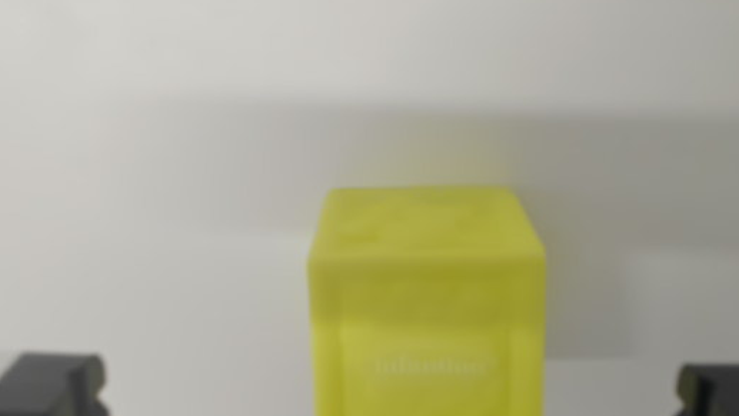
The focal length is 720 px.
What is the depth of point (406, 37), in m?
0.195
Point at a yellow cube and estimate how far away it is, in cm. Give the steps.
Location: (429, 275)
Edge pixels: (313, 326), (542, 326)
Size in pixels = 542 − 313 = 229 px
Actual size ≈ 5.3 cm
Distance = focal length × actual size / size in pixels = 720 × 5.3 / 229 = 16.7 cm
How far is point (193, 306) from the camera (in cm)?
21.8
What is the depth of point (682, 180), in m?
0.204
